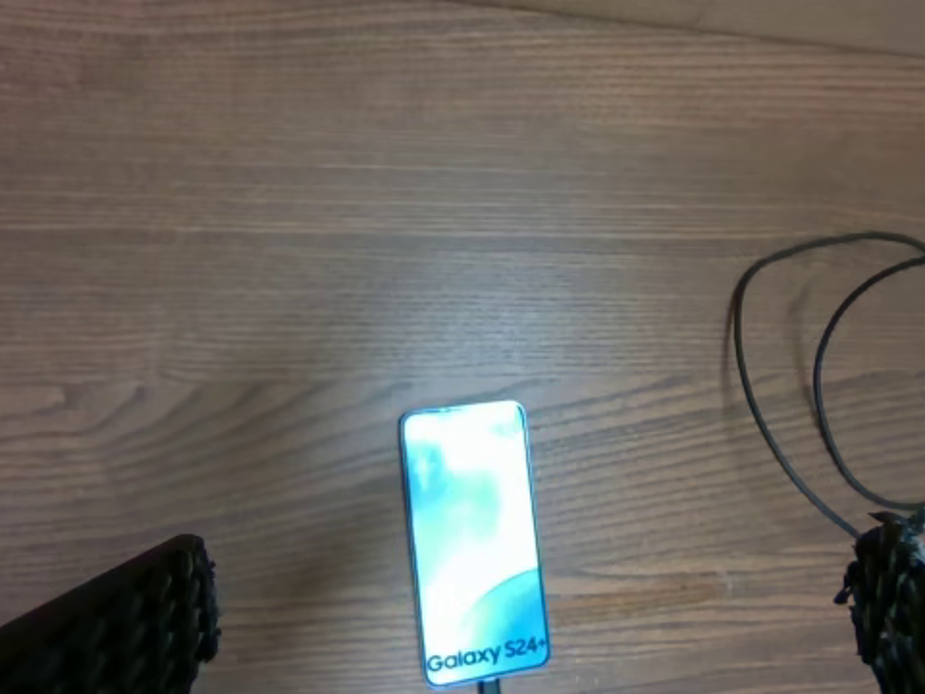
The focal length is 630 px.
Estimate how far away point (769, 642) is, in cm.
41.2
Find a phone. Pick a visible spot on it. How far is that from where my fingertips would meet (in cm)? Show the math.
Where the fingertips would meet: at (509, 570), depth ≈ 9.5 cm
Phone: at (482, 615), depth ≈ 36.5 cm
Ahead = object depth - fingertip depth = 36.5 - 9.5 = 27.0 cm
Right of the fingertips ≈ -1.9 cm
Down from the fingertips ≈ 12.2 cm
Distance = √(ahead² + right² + down²) = √(27.0² + (-1.9)² + 12.2²) = 29.7 cm
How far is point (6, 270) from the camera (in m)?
0.339
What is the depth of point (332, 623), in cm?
35.4
